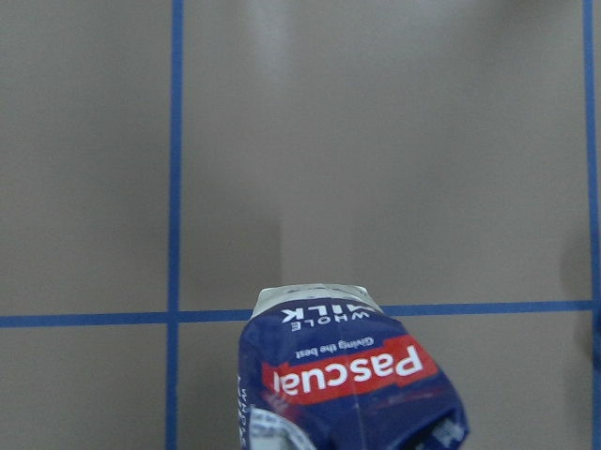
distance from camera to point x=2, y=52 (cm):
39
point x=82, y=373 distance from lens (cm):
38
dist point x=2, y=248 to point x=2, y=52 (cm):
18
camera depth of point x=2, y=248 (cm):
38
